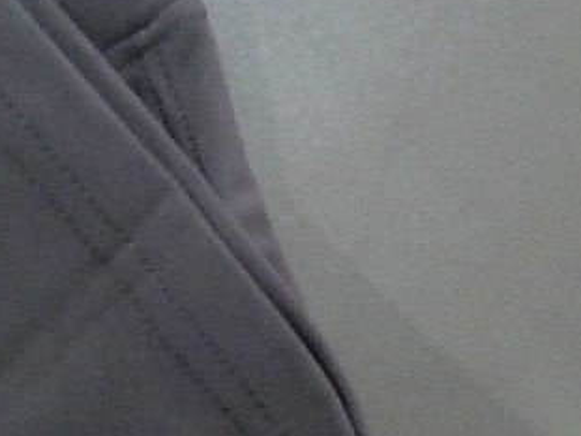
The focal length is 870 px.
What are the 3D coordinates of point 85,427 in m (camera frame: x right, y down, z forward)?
(-0.038, 0.039, 0.157)

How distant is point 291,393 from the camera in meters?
0.159

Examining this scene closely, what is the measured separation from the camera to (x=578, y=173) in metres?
0.171

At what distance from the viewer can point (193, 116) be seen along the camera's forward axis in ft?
0.543

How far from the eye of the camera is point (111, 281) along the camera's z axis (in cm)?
16.1

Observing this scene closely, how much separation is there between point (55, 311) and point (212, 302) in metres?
0.030

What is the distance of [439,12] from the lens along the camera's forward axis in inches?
6.84

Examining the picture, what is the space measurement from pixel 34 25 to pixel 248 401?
0.081 m

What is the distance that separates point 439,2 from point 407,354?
6.8cm

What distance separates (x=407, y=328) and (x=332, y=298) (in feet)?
0.050

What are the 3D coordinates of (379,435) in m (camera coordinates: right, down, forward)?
(0.017, 0.041, 0.162)

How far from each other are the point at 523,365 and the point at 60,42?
4.18 inches

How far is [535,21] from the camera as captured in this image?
17.4 centimetres

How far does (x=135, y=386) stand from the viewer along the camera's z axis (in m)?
0.159

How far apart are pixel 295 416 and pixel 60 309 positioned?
0.158ft

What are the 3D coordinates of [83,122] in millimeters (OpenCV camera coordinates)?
(-39, -18, 162)

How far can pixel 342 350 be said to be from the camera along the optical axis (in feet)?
0.538

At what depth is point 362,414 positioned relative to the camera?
0.162 m
